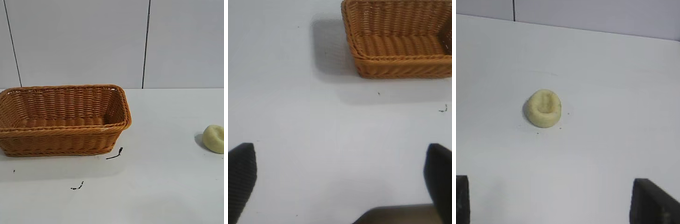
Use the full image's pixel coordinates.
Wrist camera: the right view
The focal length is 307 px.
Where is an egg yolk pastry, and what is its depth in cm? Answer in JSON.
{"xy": [543, 108], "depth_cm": 47.6}
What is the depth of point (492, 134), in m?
0.462
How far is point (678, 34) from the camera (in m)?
0.674
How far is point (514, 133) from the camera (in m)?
0.466
